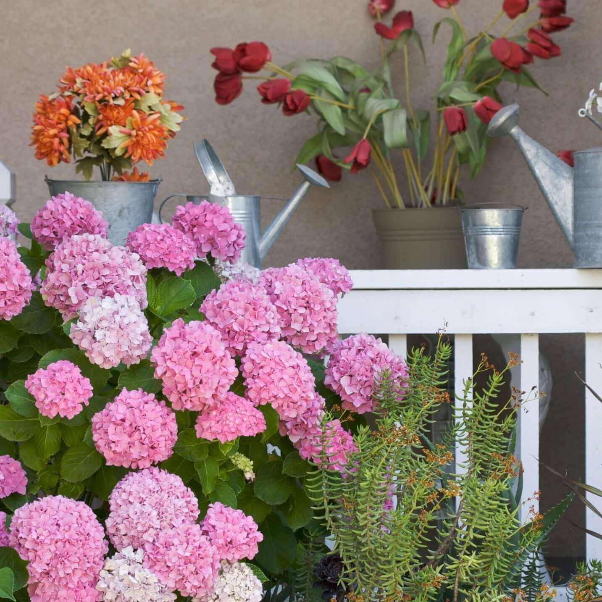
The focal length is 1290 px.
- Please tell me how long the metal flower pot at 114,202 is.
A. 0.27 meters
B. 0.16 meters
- A. 0.27 meters
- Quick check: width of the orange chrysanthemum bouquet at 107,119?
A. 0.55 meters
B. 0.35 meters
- B. 0.35 meters
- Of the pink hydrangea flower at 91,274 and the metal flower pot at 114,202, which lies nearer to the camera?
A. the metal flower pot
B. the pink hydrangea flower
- B. the pink hydrangea flower
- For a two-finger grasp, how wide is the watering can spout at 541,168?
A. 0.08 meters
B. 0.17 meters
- A. 0.08 meters
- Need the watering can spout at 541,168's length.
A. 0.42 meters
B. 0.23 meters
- A. 0.42 meters
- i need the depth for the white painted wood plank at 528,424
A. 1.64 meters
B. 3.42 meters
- B. 3.42 meters
